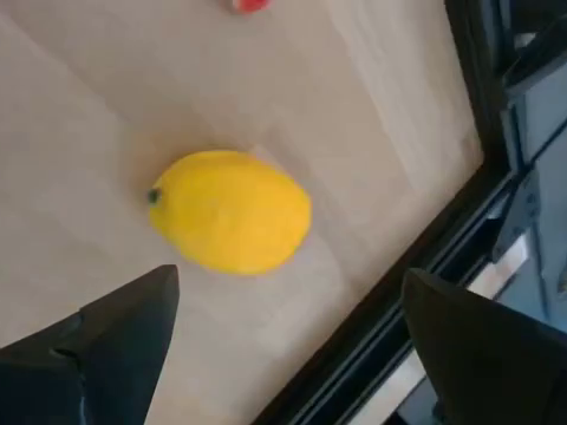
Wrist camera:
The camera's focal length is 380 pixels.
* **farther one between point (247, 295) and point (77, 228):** point (247, 295)
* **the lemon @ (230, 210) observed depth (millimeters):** 140
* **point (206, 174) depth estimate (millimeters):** 139
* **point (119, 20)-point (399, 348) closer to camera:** point (119, 20)
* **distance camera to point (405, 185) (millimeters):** 255
